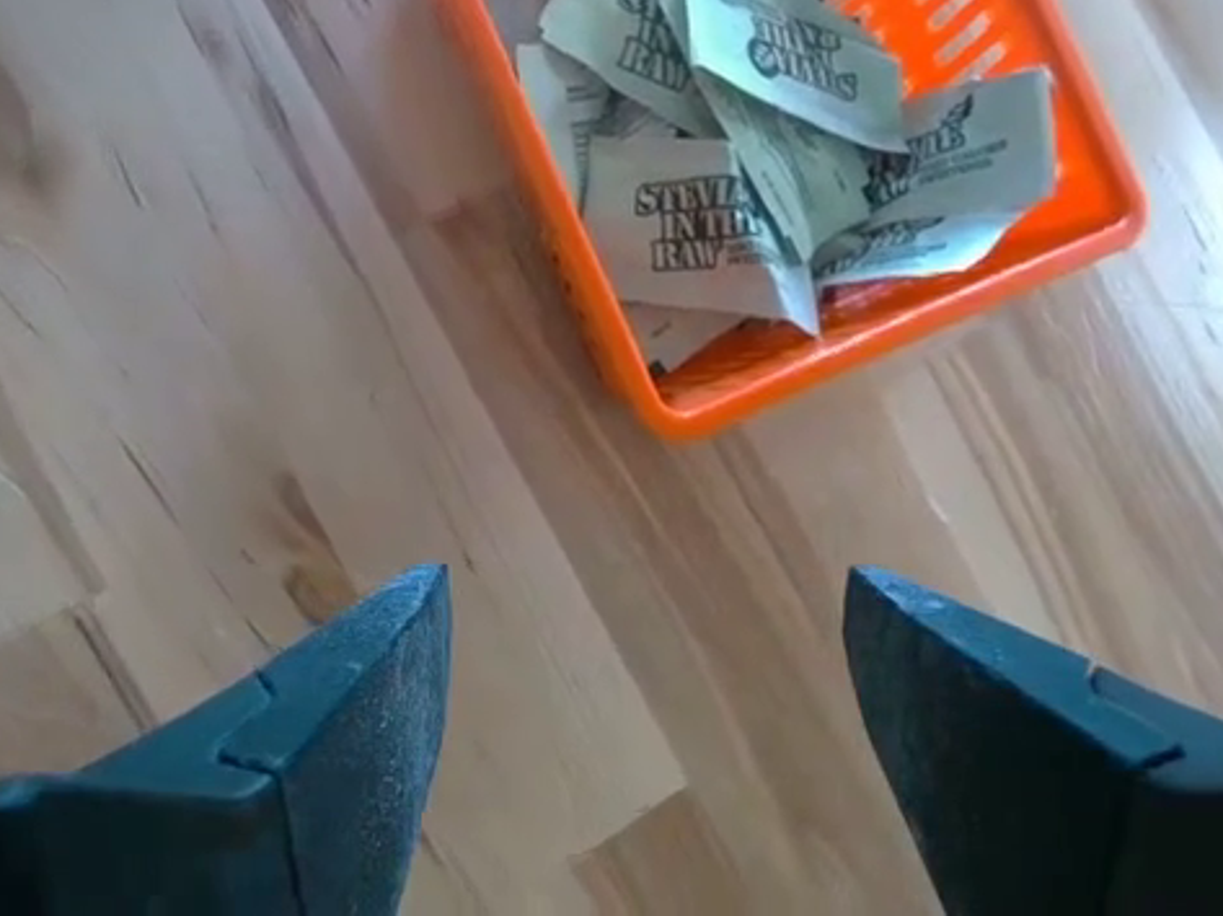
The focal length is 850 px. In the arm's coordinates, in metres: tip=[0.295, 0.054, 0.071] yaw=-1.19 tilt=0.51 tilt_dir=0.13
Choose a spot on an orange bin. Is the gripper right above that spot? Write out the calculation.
Orange bin: at (965, 32)
Going straight down, the gripper lands at: (572, 584)
Offset right in the picture ≈ 0.079 m
Offset up in the picture ≈ 0.117 m
Picture right, in the arm's axes = (cos(yaw), sin(yaw)) = (cos(-1.19), sin(-1.19)) = (0.372, -0.928)
Picture up, in the arm's axes = (-sin(yaw), cos(yaw)) = (0.928, 0.372)
Move = offset right * picture right + offset up * picture up = 0.079 * (0.372, -0.928) + 0.117 * (0.928, 0.372) = (0.138, -0.030) m
New position = tip + move = (0.295, 0.054) + (0.138, -0.030) = (0.433, 0.024) m
Distance to move = sqrt(0.138^2 + (-0.030)^2) = 0.141 m
Lined up (within 0.02 m)? 0.141 >= 0.02, so no
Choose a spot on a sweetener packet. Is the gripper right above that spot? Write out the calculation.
Sweetener packet: at (696, 254)
Going straight down, the gripper lands at: (572, 584)
Offset right in the picture ≈ 0.022 m
Offset up in the picture ≈ 0.068 m
Picture right, in the arm's axes = (cos(yaw), sin(yaw)) = (cos(-1.19), sin(-1.19)) = (0.372, -0.928)
Picture up, in the arm's axes = (-sin(yaw), cos(yaw)) = (0.928, 0.372)
Move = offset right * picture right + offset up * picture up = 0.022 * (0.372, -0.928) + 0.068 * (0.928, 0.372) = (0.071, 0.005) m
New position = tip + move = (0.295, 0.054) + (0.071, 0.005) = (0.366, 0.059) m
Distance to move = sqrt(0.071^2 + 0.005^2) = 0.071 m
Lined up (within 0.02 m)? 0.071 >= 0.02, so no
